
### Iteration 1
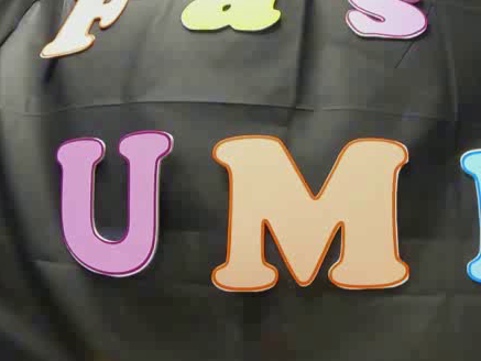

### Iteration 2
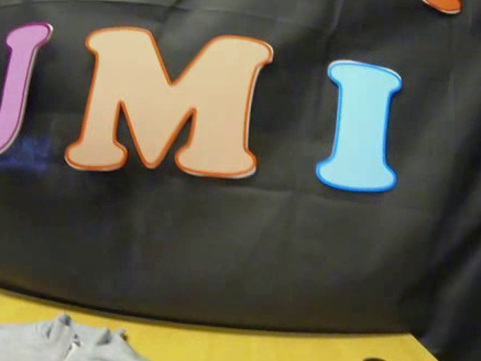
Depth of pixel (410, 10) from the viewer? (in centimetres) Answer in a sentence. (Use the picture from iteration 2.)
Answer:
From where the picture was taken, pixel (410, 10) is about 73.7 cm away.
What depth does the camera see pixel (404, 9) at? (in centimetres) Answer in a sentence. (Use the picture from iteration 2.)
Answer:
Pixel (404, 9) sits 73.5 cm from the camera.
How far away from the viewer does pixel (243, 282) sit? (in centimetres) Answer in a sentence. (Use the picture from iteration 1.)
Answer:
The distance from the camera to pixel (243, 282) is 63.3 cm.
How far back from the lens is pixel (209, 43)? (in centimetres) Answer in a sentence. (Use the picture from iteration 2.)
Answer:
The distance between the lens and pixel (209, 43) is 68.7 cm.
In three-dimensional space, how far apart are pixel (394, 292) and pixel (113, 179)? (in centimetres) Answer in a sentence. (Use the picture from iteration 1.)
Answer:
The estimated distance from pixel (113, 179) to pixel (394, 292) is 60.9 cm.
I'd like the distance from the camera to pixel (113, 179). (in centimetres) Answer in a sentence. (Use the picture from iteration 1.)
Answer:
Looking through the camera, pixel (113, 179) is about 71.1 cm away.
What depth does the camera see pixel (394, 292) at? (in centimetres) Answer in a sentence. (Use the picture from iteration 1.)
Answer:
Pixel (394, 292) sits 57.0 cm from the camera.
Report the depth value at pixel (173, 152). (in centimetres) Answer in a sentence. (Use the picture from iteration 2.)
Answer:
Relative to the camera, pixel (173, 152) sits at a depth of 67.8 cm.
